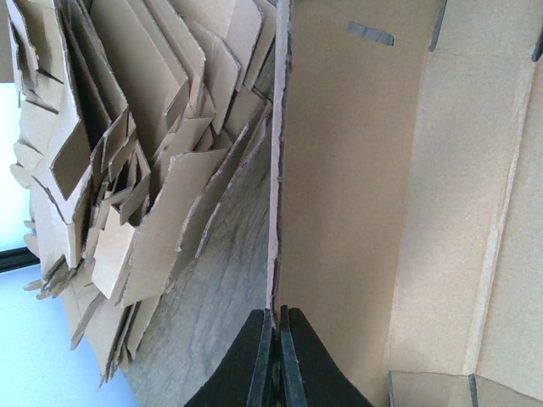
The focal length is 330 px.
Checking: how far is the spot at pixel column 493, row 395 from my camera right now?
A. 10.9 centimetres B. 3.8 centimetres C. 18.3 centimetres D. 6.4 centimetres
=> C
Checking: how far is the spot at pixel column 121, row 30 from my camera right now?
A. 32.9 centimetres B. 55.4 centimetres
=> A
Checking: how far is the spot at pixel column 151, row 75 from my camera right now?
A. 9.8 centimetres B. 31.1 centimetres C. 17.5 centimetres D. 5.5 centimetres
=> B
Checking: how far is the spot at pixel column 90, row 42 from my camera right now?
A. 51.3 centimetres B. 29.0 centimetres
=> B
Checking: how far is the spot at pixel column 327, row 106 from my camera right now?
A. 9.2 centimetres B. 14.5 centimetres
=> B
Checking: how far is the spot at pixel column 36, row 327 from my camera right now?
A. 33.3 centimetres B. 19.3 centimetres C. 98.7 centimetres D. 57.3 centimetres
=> D
